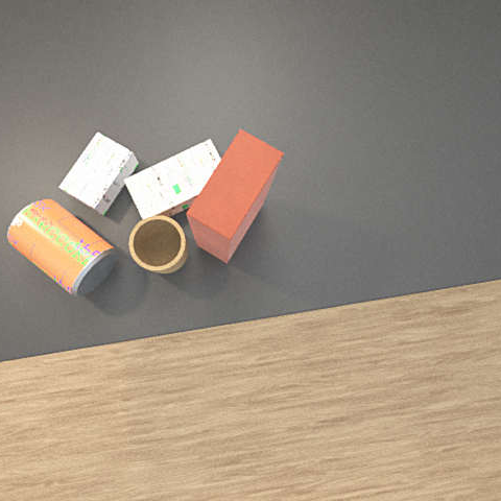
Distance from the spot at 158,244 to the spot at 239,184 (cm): 19
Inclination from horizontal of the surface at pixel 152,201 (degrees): 0
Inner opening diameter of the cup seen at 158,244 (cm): 6
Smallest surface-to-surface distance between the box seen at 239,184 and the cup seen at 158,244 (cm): 1
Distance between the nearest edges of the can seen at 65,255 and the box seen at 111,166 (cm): 2
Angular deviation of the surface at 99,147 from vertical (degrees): 90
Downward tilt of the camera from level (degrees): 79
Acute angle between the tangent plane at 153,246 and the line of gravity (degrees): 89
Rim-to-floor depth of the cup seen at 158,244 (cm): 6
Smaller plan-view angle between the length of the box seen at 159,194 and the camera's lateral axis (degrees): 28
